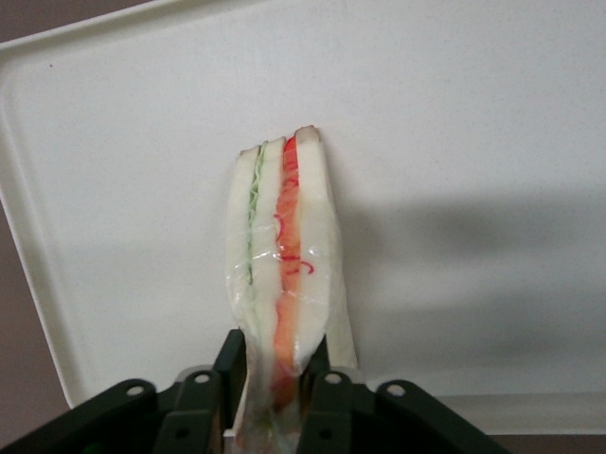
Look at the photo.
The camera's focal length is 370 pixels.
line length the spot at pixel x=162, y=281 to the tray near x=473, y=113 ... 210 millimetres
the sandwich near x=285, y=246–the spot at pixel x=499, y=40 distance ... 145 millimetres
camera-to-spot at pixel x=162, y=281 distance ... 241 millimetres
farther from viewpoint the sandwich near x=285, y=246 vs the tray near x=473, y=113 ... The tray
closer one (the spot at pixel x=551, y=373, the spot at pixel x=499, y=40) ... The spot at pixel x=499, y=40
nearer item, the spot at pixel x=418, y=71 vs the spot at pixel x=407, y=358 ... The spot at pixel x=418, y=71
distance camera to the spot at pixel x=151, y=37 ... 207 millimetres
